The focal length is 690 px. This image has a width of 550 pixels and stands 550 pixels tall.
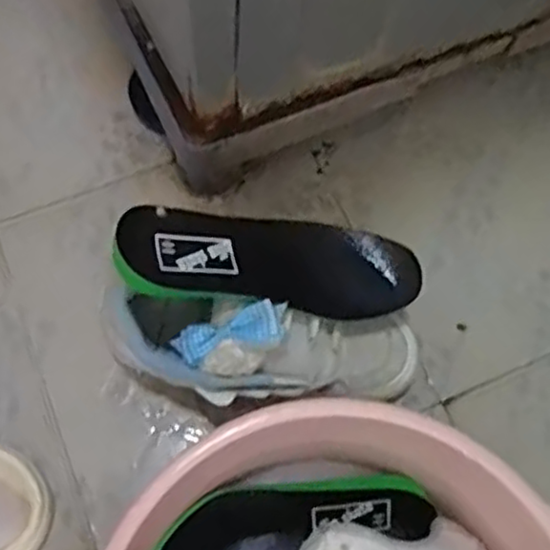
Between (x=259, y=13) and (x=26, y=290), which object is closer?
(x=259, y=13)

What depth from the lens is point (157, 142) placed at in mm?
651

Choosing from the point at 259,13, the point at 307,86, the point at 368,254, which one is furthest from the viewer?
the point at 307,86

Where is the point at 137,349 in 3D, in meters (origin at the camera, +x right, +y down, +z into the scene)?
(-0.102, 0.055, 0.513)

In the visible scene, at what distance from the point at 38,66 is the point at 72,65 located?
38 millimetres

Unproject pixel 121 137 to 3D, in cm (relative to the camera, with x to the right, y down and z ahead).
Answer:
(-14.8, -13.3, 66.3)

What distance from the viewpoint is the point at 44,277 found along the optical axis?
23.95 inches

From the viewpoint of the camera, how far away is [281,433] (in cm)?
45.8

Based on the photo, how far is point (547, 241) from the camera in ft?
2.156

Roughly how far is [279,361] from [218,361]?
0.173ft

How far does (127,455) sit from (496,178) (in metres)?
0.429

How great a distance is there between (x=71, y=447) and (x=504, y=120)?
51.3cm

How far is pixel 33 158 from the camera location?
0.657m

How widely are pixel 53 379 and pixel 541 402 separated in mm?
416

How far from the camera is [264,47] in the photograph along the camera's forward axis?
49.5 centimetres

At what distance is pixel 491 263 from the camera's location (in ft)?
2.123

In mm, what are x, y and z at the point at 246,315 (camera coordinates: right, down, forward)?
(-20, 28, 478)

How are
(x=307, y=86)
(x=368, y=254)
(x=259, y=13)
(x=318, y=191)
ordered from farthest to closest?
1. (x=318, y=191)
2. (x=307, y=86)
3. (x=368, y=254)
4. (x=259, y=13)

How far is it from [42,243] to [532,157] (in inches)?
18.72

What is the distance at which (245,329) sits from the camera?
0.478 meters

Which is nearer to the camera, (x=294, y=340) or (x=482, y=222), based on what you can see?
(x=294, y=340)

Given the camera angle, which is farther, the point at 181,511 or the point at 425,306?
the point at 425,306

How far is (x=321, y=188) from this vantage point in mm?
661
